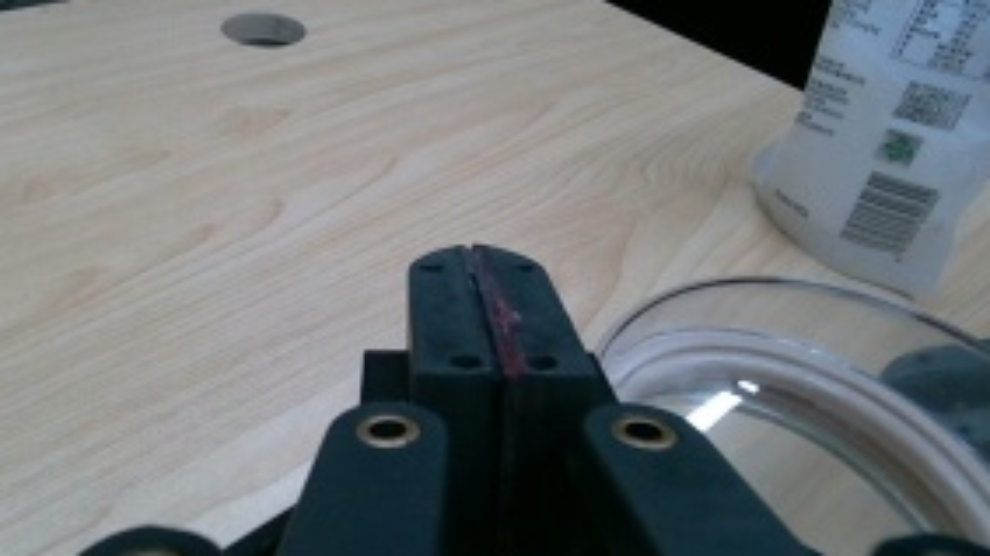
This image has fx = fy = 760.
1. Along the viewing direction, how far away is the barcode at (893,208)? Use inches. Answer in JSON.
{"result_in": 12.0}
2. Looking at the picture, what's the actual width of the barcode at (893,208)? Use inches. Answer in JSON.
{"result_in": 1.0}
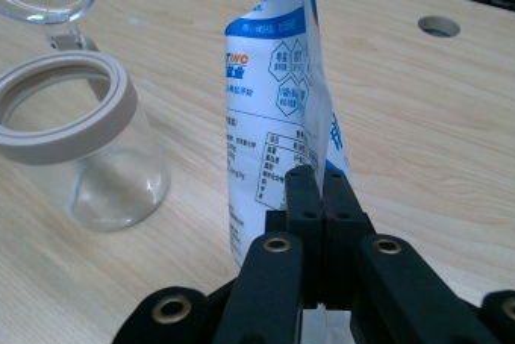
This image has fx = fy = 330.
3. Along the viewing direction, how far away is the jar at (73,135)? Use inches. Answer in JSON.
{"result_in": 6.4}
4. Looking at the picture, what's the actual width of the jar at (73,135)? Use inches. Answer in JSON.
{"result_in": 3.1}
